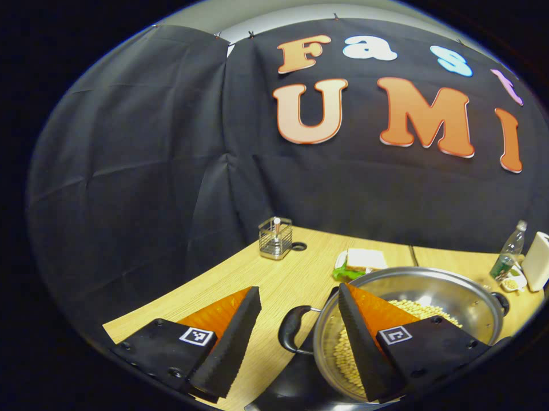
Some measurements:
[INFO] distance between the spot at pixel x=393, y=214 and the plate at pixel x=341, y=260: 28.2 centimetres
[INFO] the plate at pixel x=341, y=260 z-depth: 47.7 centimetres
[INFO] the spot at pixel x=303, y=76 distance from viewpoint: 57.6 centimetres
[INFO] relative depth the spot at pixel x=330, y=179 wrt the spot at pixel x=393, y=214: 10.3 centimetres
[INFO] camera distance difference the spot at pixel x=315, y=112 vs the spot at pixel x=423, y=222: 11.1 centimetres
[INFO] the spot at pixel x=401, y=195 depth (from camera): 51.4 centimetres
